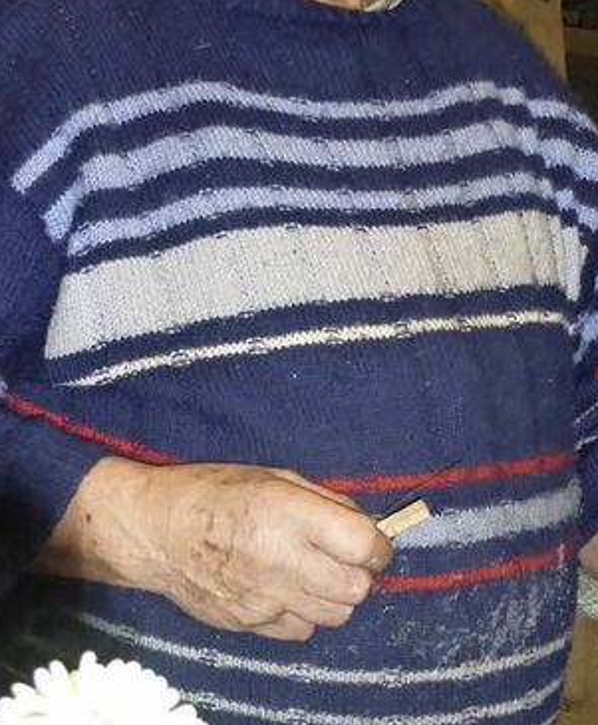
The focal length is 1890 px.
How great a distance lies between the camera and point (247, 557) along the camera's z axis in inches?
39.5

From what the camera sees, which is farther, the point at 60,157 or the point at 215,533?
the point at 60,157

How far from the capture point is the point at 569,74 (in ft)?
16.2

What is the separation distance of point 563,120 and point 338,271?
0.39 meters

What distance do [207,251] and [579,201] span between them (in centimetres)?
45

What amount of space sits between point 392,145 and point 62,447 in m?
0.53

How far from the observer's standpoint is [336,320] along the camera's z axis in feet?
4.59

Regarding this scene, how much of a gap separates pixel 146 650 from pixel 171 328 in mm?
231

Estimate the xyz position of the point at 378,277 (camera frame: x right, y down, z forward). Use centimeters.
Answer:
(6, -6, 142)

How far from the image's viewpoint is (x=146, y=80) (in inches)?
55.7

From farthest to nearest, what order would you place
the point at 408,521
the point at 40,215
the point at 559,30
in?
the point at 559,30
the point at 40,215
the point at 408,521

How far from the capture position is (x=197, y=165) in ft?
4.60

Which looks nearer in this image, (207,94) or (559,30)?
(207,94)

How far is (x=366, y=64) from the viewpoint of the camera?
1.54 meters

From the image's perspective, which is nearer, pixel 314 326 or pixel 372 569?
pixel 372 569

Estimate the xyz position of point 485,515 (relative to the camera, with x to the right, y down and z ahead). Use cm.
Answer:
(14, 12, 145)

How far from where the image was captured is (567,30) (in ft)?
15.2

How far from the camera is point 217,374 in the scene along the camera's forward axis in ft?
4.47

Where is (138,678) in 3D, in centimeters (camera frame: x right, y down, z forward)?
(-3, 7, 41)

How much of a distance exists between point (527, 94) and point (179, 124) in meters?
0.40

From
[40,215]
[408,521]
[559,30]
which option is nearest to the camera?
[408,521]

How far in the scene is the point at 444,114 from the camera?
1562mm

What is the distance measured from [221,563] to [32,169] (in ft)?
1.35
